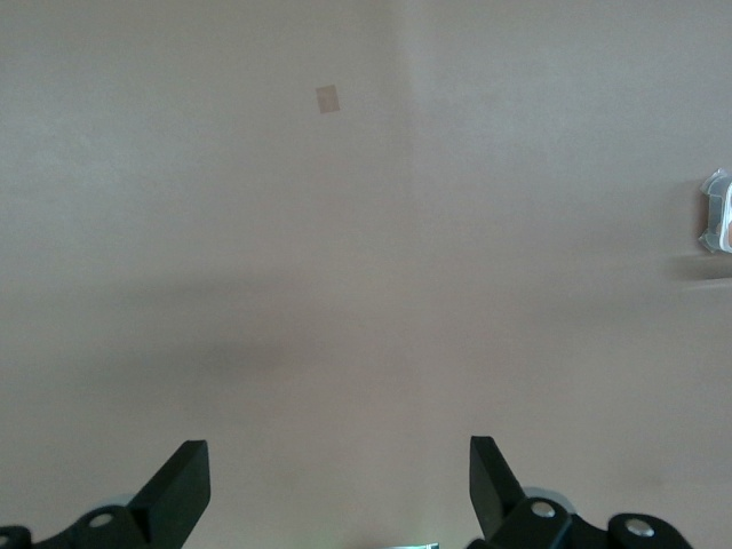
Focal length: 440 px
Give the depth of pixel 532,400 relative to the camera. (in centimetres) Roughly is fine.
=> About 61 cm.
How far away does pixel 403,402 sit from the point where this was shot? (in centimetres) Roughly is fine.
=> About 61 cm.
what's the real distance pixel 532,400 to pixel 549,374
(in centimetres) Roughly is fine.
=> About 4 cm.
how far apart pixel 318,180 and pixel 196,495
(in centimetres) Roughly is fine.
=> About 45 cm.
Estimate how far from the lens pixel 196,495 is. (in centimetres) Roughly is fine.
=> About 14 cm.
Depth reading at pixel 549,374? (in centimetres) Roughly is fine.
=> About 61 cm.
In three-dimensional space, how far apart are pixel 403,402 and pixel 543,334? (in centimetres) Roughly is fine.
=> About 21 cm.
